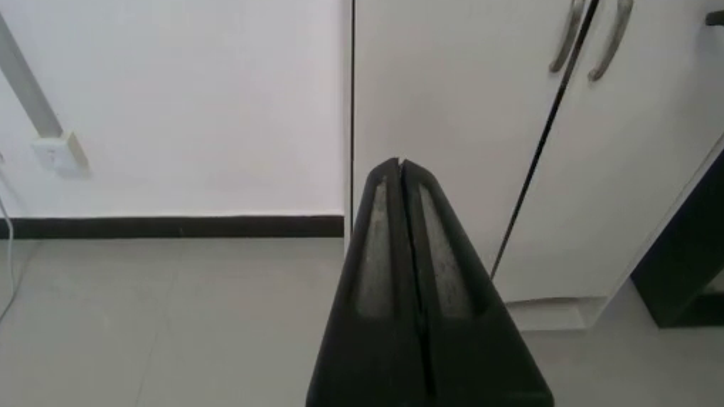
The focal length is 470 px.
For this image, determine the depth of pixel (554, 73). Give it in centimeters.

About 59.1 centimeters

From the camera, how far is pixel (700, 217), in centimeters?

About 96.9 centimeters

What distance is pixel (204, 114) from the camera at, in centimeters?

About 97.9 centimeters

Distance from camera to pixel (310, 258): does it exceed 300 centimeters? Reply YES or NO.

NO

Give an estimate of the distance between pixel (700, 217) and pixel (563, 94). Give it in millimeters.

About 589 millimeters

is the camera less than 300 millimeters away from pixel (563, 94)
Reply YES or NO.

NO

